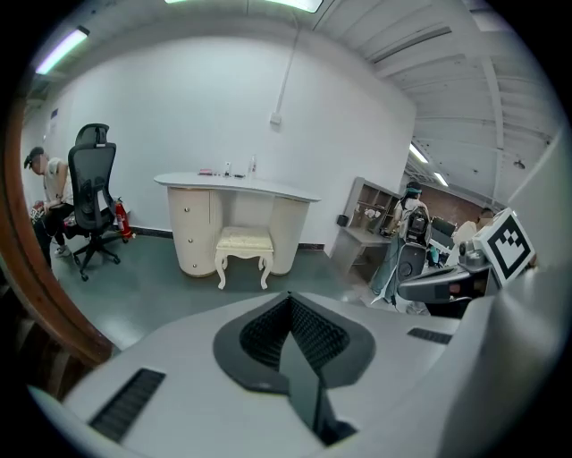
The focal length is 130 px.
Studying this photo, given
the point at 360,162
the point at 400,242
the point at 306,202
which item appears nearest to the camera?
the point at 306,202

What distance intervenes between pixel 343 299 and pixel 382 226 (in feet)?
4.169

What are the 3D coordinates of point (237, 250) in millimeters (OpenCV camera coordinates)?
(-316, 151, 801)

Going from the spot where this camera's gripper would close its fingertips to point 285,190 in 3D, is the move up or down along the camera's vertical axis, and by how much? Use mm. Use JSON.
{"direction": "up", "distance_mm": 321}

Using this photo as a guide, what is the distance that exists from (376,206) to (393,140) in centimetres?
97.2

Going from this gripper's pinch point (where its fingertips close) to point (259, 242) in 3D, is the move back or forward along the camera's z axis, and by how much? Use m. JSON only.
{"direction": "forward", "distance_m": 0.757}

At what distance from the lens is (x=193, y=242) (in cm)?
80.8

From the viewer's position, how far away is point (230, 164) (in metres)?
1.089

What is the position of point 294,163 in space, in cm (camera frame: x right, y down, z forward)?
(6.0, -61.5, 124.0)

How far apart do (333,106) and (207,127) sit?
1227 millimetres

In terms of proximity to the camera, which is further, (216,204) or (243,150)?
(243,150)

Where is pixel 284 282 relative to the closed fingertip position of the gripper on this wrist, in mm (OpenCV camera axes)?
(-41, 444, 1047)

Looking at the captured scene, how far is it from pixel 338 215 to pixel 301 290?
101.5 cm

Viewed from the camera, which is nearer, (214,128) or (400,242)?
(214,128)

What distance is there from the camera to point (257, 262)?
129.9 centimetres

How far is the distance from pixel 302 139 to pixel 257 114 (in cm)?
47.4

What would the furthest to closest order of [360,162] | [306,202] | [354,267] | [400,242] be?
1. [354,267]
2. [360,162]
3. [400,242]
4. [306,202]

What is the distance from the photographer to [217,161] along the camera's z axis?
3.456 feet

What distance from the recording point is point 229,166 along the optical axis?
1.085 m

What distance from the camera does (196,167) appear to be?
102.0cm

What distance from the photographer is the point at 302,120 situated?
3.556 ft

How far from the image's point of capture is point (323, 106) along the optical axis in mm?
1060

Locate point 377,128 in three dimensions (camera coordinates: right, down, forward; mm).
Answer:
(1099, -1212, 1268)

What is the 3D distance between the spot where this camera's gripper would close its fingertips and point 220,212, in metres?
0.950

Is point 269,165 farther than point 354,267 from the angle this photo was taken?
No

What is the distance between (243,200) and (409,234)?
5.397 ft

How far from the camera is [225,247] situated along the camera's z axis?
77.2 cm
